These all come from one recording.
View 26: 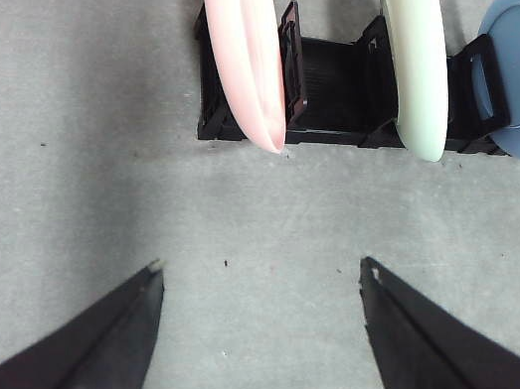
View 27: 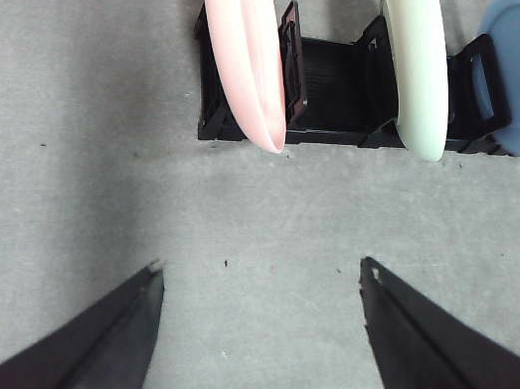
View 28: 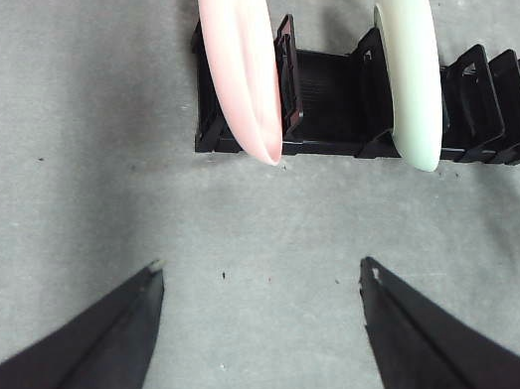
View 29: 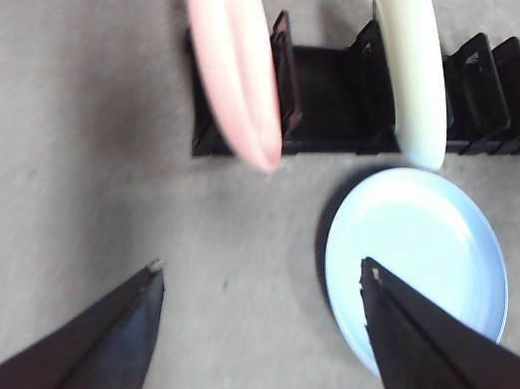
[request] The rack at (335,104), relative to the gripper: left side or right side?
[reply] right
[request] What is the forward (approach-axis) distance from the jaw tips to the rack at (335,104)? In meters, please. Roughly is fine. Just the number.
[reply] 0.35
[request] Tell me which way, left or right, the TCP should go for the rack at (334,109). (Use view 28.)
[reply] right
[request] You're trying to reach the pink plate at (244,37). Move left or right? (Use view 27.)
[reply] left
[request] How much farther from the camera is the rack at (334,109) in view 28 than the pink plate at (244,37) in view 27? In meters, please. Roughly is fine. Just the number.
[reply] 0.19
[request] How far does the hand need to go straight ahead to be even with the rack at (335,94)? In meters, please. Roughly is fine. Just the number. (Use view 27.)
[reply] 0.36
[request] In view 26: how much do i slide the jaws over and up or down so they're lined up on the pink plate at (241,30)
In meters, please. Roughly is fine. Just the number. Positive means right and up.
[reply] -0.01, 0.05
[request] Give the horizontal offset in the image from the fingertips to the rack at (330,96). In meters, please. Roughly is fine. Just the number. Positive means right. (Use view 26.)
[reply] 0.07
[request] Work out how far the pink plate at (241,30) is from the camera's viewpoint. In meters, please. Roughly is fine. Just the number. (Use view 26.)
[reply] 0.28
